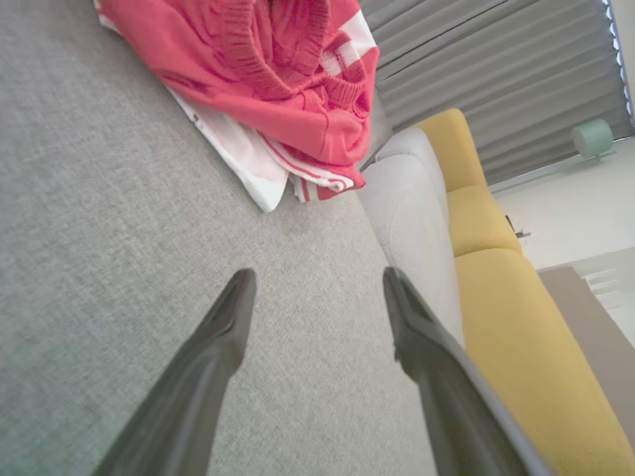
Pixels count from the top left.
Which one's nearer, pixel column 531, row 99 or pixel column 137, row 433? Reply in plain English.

The nearer to the camera, of pixel column 531, row 99 and pixel column 137, row 433, is pixel column 137, row 433.

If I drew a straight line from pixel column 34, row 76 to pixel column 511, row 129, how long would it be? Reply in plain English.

The estimated distance from pixel column 511, row 129 to pixel column 34, row 76 is 152.1 inches.

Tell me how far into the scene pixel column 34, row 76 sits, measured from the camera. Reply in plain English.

From the lens, pixel column 34, row 76 is about 4.6 inches away.

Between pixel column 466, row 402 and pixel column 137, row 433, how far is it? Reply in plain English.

Straight-line distance, pixel column 137, row 433 to pixel column 466, row 402: 2.4 inches.

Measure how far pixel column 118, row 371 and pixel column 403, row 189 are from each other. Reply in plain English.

Pixel column 118, row 371 and pixel column 403, row 189 sit about 37.5 inches from each other.

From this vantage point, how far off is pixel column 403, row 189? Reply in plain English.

In this image, the depth of pixel column 403, row 189 is roughly 38.7 inches.

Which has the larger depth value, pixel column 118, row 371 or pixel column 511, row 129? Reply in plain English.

Measured from the camera, the farther of pixel column 118, row 371 and pixel column 511, row 129 is pixel column 511, row 129.

